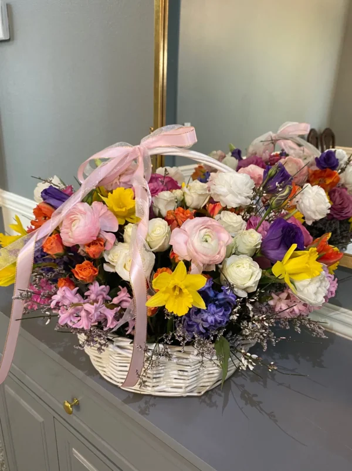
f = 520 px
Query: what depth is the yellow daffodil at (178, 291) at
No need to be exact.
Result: roughly 733 millimetres
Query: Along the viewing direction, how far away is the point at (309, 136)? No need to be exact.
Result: roughly 1048 millimetres
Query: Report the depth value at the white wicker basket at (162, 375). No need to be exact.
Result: roughly 844 millimetres
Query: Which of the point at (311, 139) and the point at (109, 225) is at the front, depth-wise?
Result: the point at (109, 225)
